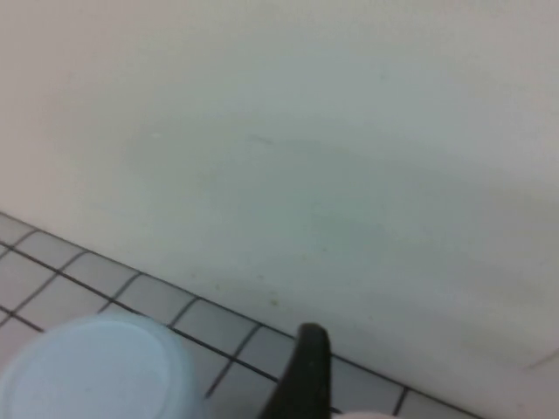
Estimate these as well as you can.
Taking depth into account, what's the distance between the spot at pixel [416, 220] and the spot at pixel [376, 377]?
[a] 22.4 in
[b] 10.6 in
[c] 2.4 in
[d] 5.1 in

[d]

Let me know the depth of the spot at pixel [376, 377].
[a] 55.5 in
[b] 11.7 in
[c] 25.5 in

[b]

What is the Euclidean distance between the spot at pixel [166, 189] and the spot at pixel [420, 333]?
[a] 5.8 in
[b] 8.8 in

[a]

